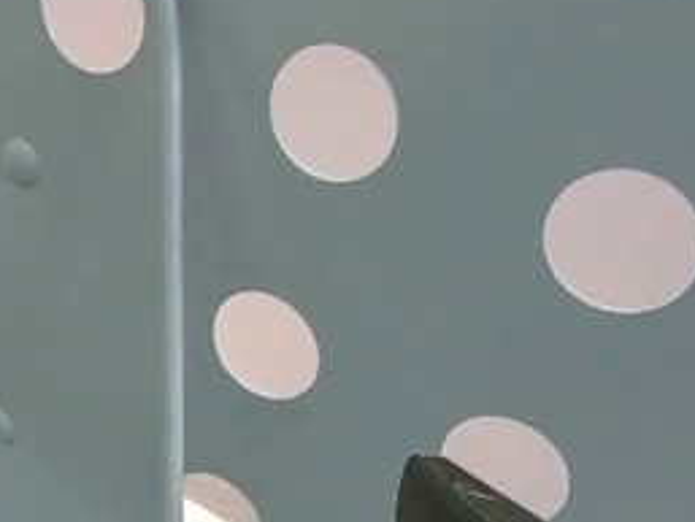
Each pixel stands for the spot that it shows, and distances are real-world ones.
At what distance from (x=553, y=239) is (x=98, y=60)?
0.247 feet

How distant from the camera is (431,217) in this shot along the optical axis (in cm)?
15.5

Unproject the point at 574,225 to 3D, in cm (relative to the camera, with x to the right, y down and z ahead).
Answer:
(2.9, -0.4, 14.6)

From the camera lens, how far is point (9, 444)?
0.211m

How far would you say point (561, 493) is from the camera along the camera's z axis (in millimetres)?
163

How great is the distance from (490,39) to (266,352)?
0.206 ft

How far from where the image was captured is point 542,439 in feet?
0.527

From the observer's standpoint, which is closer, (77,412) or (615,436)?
(615,436)

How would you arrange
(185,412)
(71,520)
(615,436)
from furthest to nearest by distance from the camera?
(71,520), (185,412), (615,436)

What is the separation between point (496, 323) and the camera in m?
0.157

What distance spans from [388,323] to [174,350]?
0.041m

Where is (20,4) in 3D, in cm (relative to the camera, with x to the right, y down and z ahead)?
(-5.3, -4.2, 17.1)

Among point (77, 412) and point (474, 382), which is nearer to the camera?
point (474, 382)

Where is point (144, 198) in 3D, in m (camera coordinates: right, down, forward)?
(-0.034, -0.010, 0.174)

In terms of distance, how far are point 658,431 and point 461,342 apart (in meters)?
0.029

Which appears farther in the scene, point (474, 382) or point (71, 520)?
point (71, 520)

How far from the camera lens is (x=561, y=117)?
14.2 cm

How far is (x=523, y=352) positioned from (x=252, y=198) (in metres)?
0.046

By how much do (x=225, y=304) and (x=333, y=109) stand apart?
39mm

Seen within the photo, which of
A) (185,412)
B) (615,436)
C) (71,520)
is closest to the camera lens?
(615,436)

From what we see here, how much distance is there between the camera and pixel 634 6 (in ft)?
0.437

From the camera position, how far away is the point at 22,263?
190mm

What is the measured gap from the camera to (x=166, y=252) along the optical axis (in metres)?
0.175
